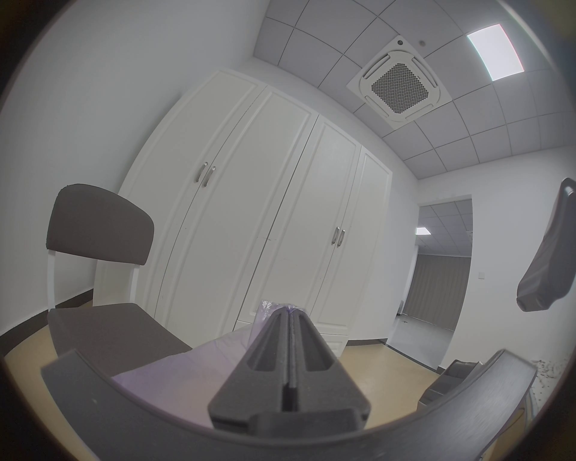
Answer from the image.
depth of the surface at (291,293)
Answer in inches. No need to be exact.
32 in

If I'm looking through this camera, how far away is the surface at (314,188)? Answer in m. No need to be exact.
0.86 m

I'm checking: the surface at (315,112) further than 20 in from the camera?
Yep

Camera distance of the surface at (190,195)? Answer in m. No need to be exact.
0.64 m

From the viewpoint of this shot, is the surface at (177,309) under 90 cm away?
Yep

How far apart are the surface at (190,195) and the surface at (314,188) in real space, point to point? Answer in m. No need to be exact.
0.65 m

